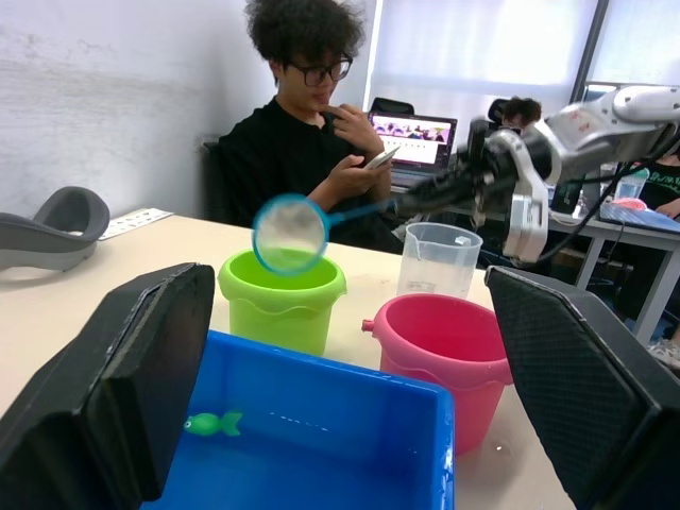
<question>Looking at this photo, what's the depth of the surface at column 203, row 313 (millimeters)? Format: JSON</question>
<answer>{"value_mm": 91}</answer>
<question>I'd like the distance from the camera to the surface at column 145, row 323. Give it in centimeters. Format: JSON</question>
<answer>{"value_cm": 6.3}</answer>
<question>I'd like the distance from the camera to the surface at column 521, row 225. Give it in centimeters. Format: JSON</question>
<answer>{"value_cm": 29.3}</answer>
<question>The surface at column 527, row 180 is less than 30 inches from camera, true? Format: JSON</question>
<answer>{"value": true}</answer>
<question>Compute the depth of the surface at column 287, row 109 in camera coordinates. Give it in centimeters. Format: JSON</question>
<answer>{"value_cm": 92.3}</answer>
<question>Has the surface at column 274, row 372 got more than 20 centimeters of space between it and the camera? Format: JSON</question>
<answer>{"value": true}</answer>
